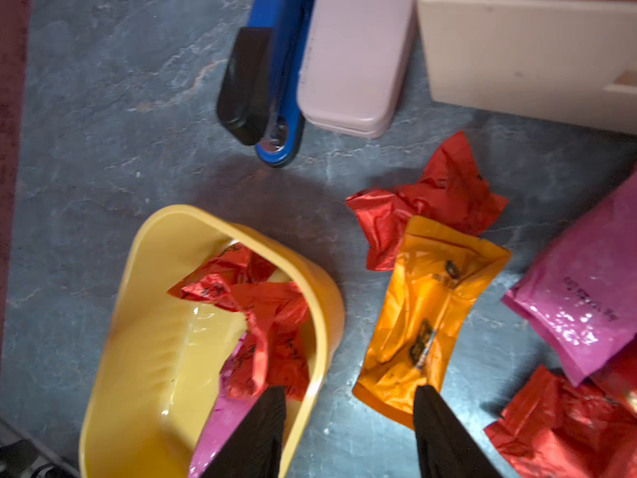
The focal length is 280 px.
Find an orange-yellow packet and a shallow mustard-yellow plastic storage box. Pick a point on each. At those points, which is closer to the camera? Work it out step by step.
Orange-yellow packet: at (447, 265), depth ≈ 15.5 cm
Shallow mustard-yellow plastic storage box: at (171, 341), depth ≈ 25.8 cm
Depths: 15.5 < 25.8
Closer to the camera: orange-yellow packet
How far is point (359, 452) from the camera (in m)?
0.214
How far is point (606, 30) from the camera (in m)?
0.095
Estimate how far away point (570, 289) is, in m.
0.141
